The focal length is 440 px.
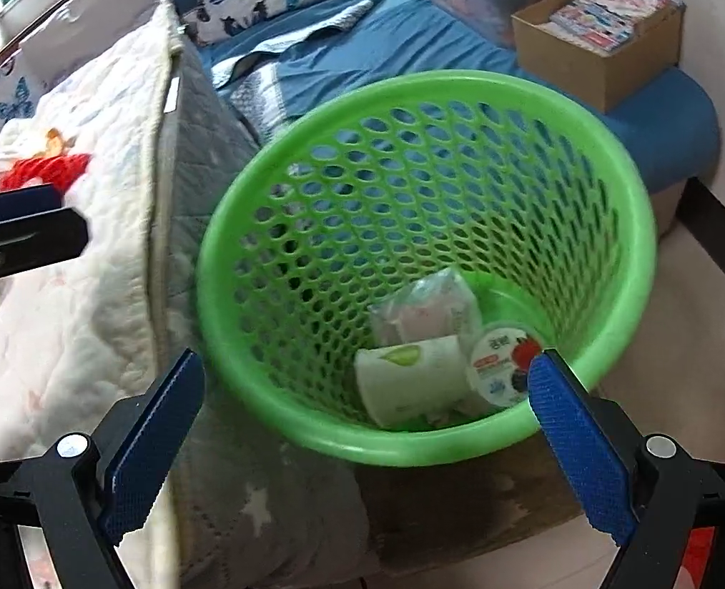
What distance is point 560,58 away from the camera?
571 millimetres

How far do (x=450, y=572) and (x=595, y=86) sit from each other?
0.811 m

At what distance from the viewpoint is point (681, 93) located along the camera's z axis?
541 millimetres

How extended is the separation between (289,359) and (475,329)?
0.185 metres

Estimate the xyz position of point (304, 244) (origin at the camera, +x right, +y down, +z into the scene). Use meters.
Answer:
(-0.047, -0.040, 0.352)

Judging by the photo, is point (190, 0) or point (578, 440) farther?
point (190, 0)

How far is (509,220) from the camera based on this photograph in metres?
0.368

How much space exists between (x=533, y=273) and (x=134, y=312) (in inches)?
13.12

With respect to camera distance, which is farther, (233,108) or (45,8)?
(45,8)

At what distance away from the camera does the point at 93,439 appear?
0.076 m

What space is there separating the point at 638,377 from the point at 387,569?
1.959 feet

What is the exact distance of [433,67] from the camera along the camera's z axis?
0.750 metres

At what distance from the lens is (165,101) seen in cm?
36.6

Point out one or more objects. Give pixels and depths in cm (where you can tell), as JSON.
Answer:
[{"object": "green basket", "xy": [635, 230], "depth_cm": 18.5}, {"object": "round lidded cup", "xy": [506, 362], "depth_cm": 37.9}, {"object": "clear wrapper", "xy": [424, 309]}]

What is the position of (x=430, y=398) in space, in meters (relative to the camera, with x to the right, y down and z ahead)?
(0.055, 0.087, 0.355)

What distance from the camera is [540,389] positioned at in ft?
0.351

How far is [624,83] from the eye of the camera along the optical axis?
54.5cm

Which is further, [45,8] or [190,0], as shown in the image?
[45,8]
